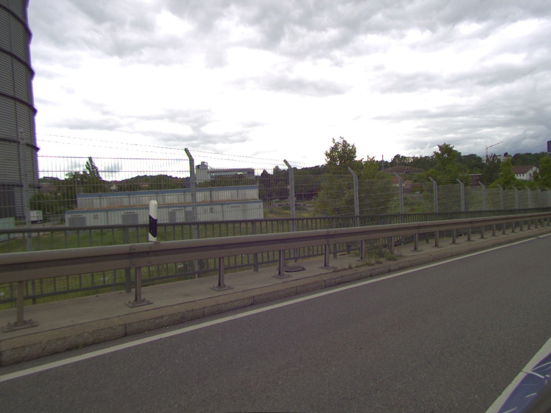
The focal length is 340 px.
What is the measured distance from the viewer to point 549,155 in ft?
87.7

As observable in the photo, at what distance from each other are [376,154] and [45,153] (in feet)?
34.0

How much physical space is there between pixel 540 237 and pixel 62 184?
55.5 ft

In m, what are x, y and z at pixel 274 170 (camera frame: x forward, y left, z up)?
(7.40, 0.02, 0.76)

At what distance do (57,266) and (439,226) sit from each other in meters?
29.6

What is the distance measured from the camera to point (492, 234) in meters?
14.2

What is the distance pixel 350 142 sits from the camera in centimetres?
1227

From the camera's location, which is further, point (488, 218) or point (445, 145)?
point (445, 145)

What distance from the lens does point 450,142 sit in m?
17.2

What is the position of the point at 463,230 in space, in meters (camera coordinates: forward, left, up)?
(13.85, -7.48, -0.92)

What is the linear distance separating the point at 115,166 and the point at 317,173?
472 centimetres

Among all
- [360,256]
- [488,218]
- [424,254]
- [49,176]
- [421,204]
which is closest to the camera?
[49,176]

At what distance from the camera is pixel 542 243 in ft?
41.3

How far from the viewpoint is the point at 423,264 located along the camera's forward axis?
8475 millimetres

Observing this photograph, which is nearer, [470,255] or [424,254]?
[424,254]

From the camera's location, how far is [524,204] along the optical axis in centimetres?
2174

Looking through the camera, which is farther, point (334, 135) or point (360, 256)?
point (334, 135)

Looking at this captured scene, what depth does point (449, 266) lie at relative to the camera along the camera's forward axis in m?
8.20

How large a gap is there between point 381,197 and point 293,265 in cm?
1244

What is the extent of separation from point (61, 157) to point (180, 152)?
188 cm

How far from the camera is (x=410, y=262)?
27.2 ft

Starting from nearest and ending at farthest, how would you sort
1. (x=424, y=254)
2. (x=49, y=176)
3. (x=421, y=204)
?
(x=49, y=176) < (x=424, y=254) < (x=421, y=204)

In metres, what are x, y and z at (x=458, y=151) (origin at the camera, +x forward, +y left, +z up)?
(17.27, -9.09, 2.64)
